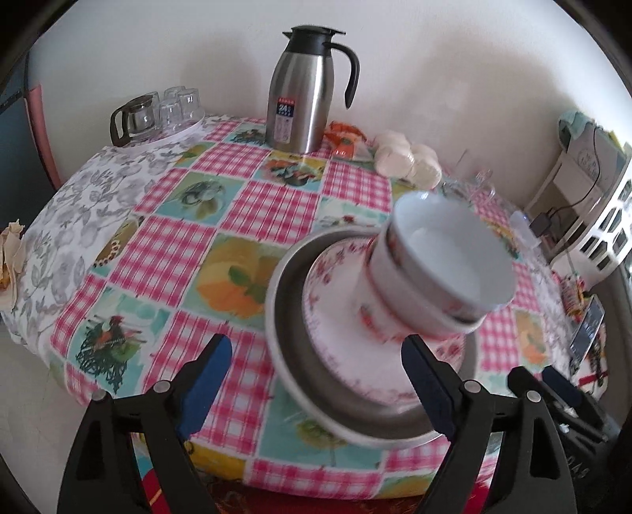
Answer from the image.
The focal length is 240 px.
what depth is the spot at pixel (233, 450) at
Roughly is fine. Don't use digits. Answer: Sixteen centimetres.
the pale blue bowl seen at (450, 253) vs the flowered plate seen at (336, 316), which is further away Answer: The flowered plate.
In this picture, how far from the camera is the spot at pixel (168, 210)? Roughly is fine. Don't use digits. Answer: Thirty-one centimetres.
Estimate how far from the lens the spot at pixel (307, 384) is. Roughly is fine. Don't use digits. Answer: Sixteen centimetres.
